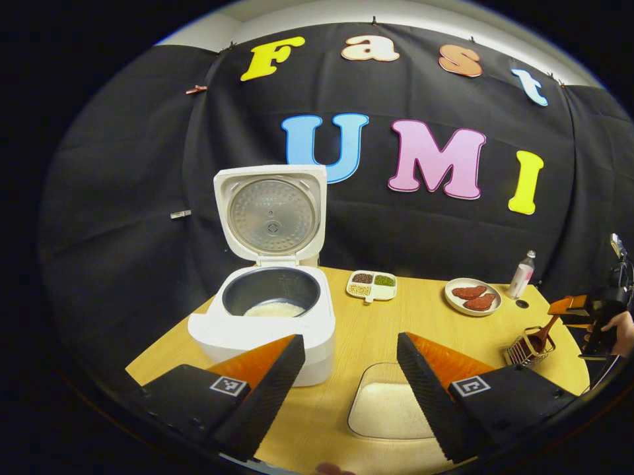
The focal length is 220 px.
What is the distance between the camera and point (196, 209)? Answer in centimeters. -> Roughly 88.3 cm from the viewpoint.
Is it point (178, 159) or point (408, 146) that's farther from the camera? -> Point (178, 159) is further.
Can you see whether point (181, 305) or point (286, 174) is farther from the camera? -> I'd go with point (181, 305).
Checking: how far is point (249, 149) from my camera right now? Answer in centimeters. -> 80.1 cm, roughly.
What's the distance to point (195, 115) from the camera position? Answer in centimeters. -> Estimated at 73.0 cm.
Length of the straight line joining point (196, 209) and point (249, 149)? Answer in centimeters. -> They're about 39.8 cm apart.
